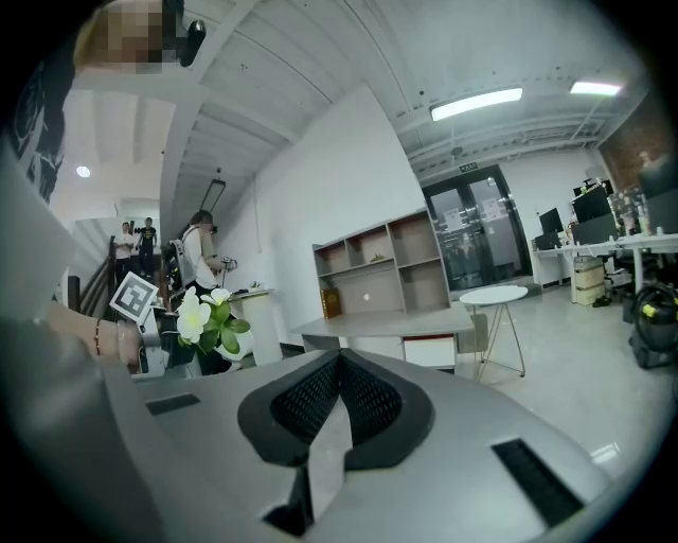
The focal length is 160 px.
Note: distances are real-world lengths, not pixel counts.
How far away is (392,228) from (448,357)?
79.9cm

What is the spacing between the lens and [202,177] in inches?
68.92

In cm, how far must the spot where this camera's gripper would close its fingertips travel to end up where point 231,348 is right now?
19.1

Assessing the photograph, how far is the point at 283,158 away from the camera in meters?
1.706

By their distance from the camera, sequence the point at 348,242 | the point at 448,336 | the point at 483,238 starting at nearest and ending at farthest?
the point at 448,336 < the point at 348,242 < the point at 483,238

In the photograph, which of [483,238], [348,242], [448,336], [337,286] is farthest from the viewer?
[483,238]

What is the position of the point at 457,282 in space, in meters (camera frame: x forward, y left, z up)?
(2.933, -2.461, -0.262)

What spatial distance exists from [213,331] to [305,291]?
4.492 ft

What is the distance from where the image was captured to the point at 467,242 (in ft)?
9.113

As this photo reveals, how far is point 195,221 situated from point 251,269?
111.5 cm

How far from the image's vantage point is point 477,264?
2699 millimetres

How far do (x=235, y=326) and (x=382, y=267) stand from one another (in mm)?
984

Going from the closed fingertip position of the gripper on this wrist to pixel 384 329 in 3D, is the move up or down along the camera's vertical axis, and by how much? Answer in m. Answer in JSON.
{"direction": "down", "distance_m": 0.221}

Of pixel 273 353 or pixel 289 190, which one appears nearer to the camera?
pixel 273 353

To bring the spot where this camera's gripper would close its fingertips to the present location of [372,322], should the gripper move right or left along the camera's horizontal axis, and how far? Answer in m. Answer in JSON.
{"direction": "right", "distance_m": 0.184}

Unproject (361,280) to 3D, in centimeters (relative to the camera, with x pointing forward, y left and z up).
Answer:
(118.3, -16.1, -7.7)

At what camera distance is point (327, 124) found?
1.317 meters

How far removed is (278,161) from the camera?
1768 millimetres

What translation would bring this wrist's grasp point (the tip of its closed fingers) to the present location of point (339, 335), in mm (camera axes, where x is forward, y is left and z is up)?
(654, -4, -272)

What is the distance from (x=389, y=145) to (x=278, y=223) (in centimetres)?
138.5

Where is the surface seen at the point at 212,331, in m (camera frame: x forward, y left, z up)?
(0.188, 0.185, -0.089)

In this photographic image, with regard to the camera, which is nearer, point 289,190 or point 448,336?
point 448,336

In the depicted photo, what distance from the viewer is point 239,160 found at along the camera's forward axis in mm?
1779

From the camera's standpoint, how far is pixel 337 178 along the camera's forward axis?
128.4 cm

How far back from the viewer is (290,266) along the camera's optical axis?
1.652 metres

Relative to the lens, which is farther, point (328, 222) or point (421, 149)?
point (421, 149)

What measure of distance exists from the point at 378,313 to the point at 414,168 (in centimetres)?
289.2
